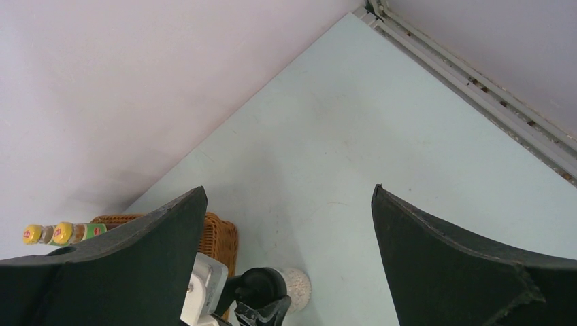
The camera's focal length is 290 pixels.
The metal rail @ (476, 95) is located 421 mm from the end effector's fingertips.
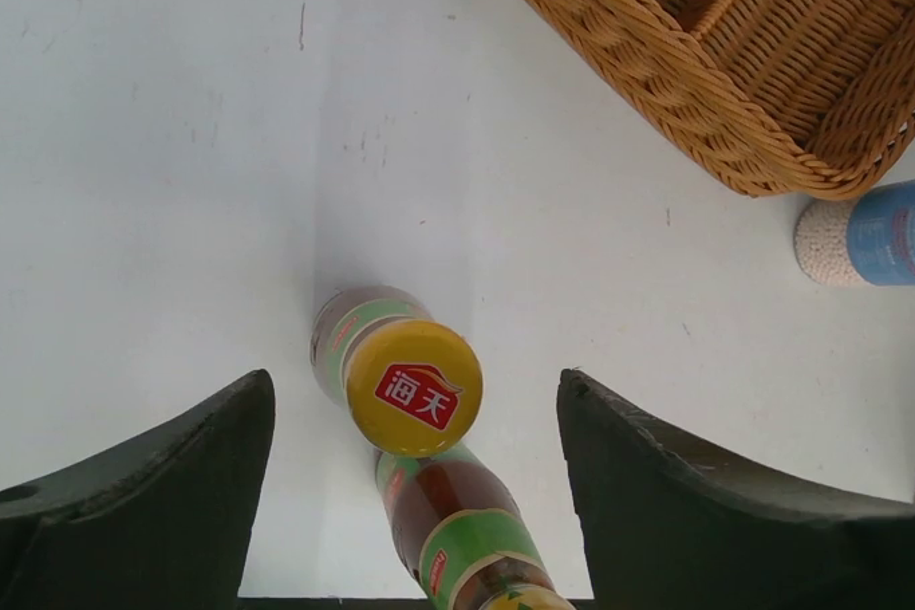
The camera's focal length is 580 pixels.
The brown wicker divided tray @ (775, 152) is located 255 mm from the end effector's fingertips.
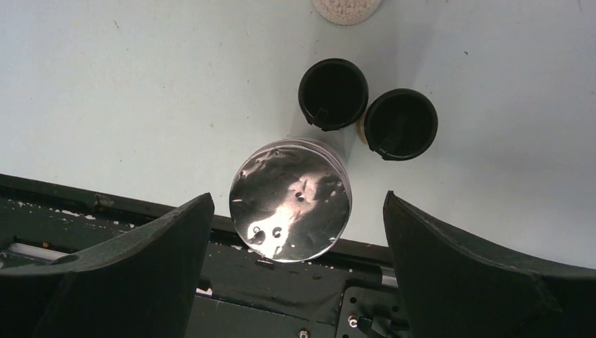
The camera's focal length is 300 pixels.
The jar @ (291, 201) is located 6 mm from the end effector's fingertips.
